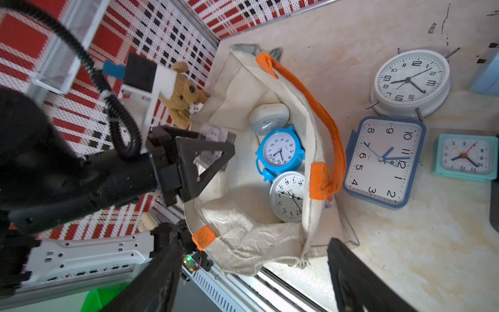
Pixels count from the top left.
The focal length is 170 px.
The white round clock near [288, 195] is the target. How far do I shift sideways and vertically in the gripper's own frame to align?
Right 8.0 centimeters; down 15.7 centimeters
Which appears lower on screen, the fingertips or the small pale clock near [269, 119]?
The fingertips
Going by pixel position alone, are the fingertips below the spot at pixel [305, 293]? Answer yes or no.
No
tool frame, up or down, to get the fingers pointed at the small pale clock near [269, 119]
Down
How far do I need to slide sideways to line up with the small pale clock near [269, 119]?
Right 4.1 centimeters
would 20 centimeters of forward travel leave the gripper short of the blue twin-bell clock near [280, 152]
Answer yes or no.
Yes
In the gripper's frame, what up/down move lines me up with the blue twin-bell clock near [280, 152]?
Down 10.3 centimeters
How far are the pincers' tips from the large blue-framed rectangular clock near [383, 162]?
~32.8 centimeters
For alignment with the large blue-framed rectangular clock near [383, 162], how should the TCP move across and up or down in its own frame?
Right 23.8 centimeters; down 6.6 centimeters
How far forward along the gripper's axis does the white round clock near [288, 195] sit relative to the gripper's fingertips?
~24.0 centimeters
